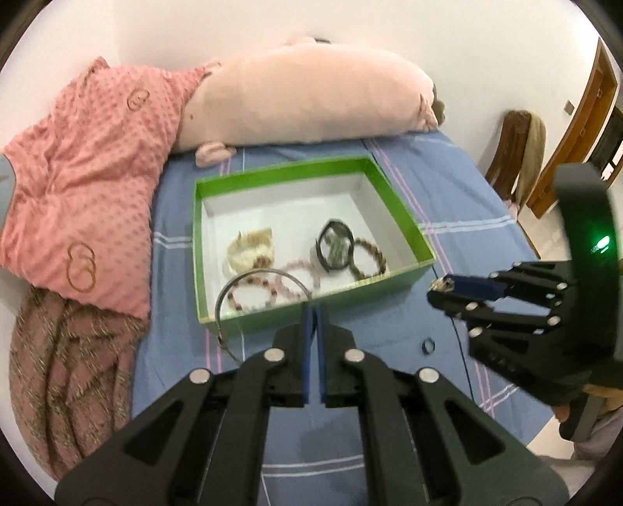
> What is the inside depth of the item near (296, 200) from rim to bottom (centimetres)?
7
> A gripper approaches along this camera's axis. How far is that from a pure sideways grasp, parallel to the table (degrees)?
58
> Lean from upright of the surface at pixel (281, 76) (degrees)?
52
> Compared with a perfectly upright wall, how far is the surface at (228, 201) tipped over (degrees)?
4
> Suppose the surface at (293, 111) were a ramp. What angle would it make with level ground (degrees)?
62
